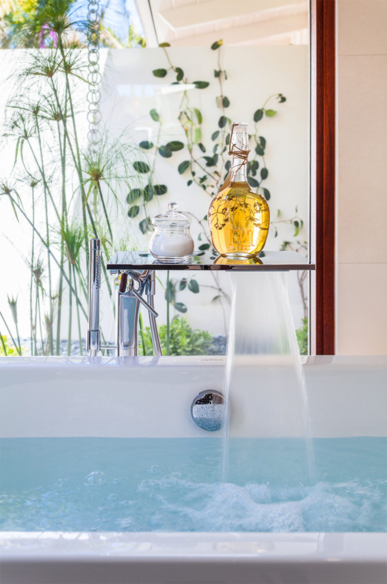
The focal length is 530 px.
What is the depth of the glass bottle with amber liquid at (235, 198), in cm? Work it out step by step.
Edge pixels: (239, 123), (238, 259)
True span ≈ 38.4 cm
Span in pixels = √((239 − 238)² + (259 − 123)²) = 136 px
Distance = focal length × true span ÷ span in pixels = 530 × 38.4 ÷ 136 = 149.6 cm
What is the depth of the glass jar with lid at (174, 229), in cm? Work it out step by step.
Edge pixels: (171, 202), (171, 263)
True span ≈ 17.6 cm
Span in pixels = 263 − 202 = 61 px
Distance = focal length × true span ÷ span in pixels = 530 × 17.6 ÷ 61 = 152.9 cm
